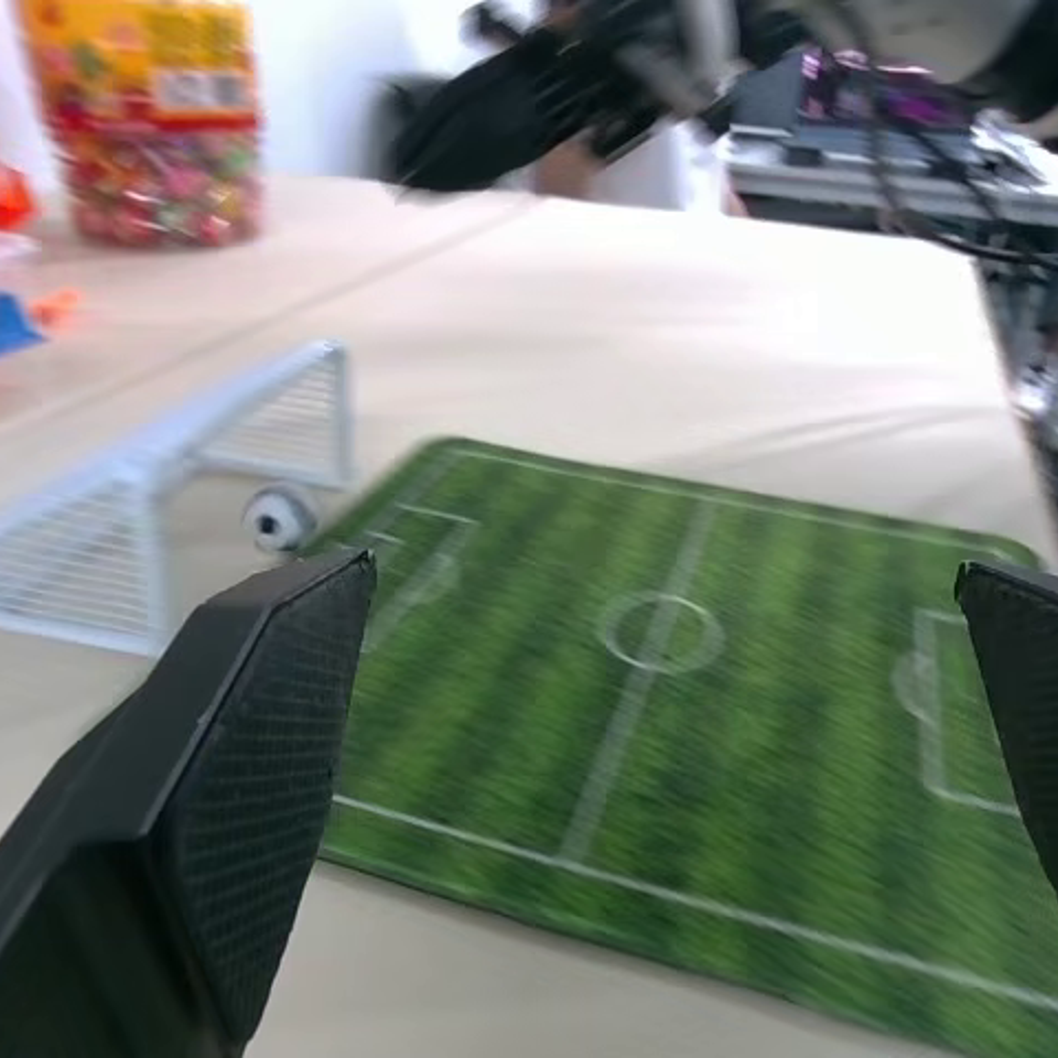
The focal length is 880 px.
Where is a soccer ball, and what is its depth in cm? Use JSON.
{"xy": [281, 516], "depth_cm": 27.4}
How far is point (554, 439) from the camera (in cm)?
36.1
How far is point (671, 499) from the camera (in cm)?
31.9
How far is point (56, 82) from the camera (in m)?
0.552
